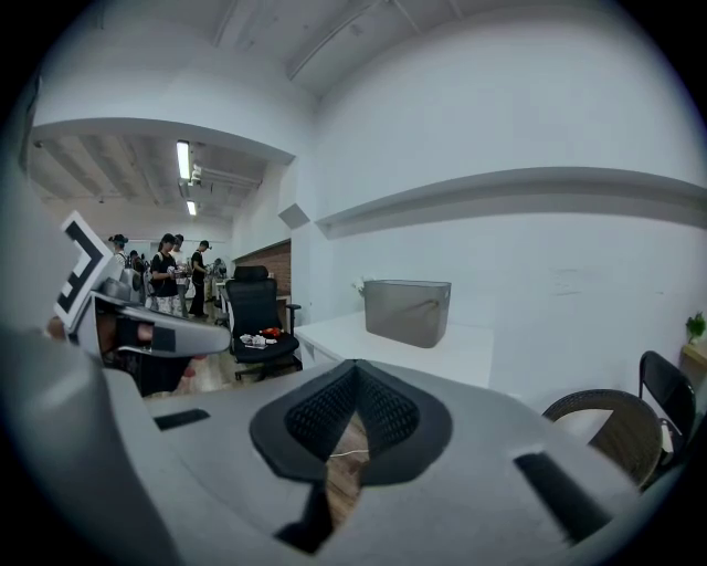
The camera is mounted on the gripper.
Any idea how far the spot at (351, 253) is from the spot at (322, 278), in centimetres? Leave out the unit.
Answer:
36.6
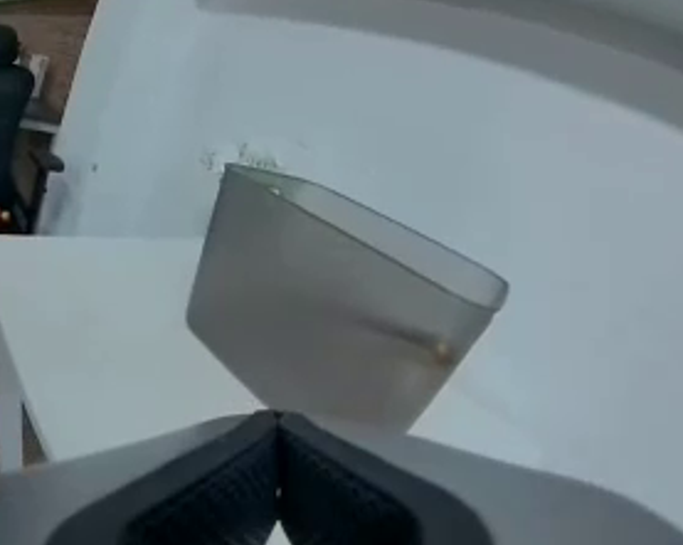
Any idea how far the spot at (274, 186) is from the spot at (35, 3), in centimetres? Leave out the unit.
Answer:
319.4
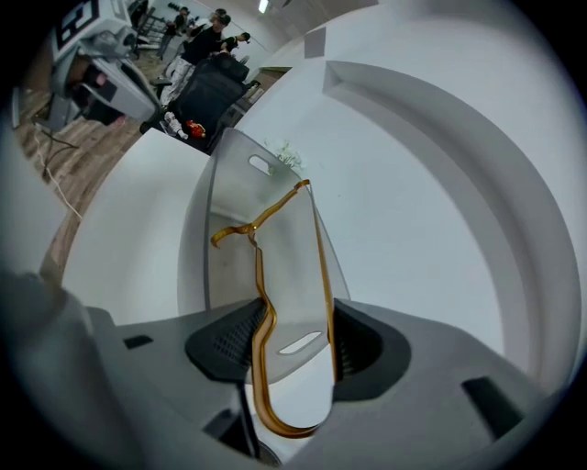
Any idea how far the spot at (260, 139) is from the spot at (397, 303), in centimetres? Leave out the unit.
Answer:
113.1
